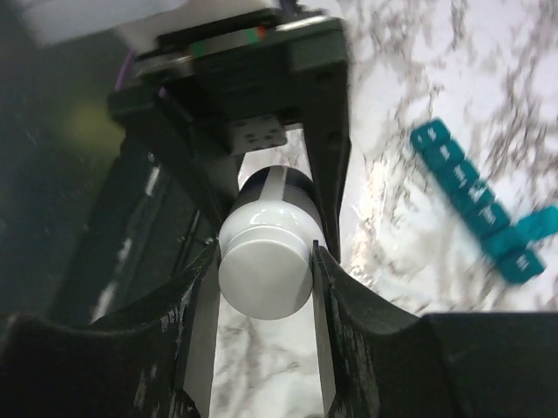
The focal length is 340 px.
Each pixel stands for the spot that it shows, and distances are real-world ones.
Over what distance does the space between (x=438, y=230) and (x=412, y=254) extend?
0.140 ft

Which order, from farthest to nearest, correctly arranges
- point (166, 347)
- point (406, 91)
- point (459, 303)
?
1. point (406, 91)
2. point (459, 303)
3. point (166, 347)

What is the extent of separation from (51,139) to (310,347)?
1.374ft

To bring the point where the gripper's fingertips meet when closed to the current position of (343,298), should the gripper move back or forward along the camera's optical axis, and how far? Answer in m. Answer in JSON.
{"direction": "back", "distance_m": 0.061}

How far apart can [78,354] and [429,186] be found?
415mm

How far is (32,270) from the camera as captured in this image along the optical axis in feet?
1.312

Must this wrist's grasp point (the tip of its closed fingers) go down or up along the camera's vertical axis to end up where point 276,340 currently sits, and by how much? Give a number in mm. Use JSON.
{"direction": "down", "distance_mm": 120}

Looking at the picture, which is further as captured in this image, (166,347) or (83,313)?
(83,313)

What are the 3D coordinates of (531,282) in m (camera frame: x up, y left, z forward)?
(-0.078, -0.273, 0.369)

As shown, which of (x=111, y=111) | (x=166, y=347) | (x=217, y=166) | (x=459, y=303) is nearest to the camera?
(x=166, y=347)

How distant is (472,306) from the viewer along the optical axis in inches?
14.40

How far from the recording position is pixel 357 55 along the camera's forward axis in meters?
0.458

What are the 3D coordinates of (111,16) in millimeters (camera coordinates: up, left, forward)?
(48, 42, 83)

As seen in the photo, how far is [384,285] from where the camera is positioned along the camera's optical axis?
0.377 metres

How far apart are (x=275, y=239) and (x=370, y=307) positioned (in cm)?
5.7

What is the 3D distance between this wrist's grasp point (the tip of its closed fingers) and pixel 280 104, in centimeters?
7.2

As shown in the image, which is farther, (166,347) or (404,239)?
(404,239)

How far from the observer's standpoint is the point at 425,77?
1.453 feet

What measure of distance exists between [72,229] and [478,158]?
0.498 meters

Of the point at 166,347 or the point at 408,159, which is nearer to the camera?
the point at 166,347

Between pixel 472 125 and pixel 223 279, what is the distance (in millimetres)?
408

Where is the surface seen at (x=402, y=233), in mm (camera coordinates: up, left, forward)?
(-26, -138, 391)

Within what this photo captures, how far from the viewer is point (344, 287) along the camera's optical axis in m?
0.096

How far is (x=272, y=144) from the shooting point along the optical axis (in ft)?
0.696

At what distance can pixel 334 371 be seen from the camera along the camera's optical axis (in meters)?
0.072

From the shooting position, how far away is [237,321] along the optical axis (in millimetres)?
375

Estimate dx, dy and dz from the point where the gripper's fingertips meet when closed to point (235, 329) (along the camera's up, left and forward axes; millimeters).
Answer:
(-110, 44, 224)
